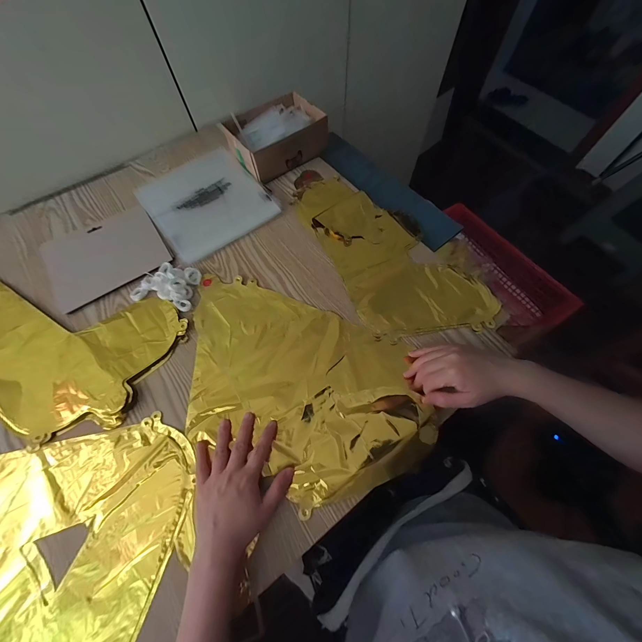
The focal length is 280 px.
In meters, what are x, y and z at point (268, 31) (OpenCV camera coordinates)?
(-0.149, -0.823, 0.783)

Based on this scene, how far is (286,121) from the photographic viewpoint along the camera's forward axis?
57.3cm

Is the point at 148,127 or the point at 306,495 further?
the point at 148,127

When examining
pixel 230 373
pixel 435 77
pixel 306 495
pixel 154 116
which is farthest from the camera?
pixel 435 77

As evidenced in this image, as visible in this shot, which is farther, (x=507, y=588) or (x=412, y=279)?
(x=412, y=279)

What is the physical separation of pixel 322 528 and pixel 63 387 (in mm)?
420

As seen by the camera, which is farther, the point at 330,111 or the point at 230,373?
the point at 330,111

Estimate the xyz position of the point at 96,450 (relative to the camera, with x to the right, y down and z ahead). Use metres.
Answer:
(-0.304, 0.176, 0.374)

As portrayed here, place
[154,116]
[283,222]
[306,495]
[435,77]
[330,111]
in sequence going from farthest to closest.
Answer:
[435,77] → [330,111] → [154,116] → [283,222] → [306,495]

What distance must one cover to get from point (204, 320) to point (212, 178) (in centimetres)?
31.8

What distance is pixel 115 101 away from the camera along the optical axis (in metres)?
0.55

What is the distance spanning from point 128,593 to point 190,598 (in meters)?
0.11

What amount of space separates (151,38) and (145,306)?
0.51m

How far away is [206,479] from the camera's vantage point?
34.3 cm

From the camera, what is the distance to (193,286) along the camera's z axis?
1.565ft

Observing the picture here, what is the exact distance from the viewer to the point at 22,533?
33.9 cm

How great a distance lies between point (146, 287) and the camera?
469mm

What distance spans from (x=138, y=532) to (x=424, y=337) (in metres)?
0.46

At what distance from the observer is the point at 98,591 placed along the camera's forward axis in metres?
0.32

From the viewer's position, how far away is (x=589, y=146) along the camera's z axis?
1.57 meters

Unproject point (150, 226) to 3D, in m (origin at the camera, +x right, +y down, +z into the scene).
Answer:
(-0.337, -0.187, 0.546)

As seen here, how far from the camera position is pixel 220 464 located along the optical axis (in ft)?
1.14

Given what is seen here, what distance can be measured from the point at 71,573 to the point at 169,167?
27.87 inches
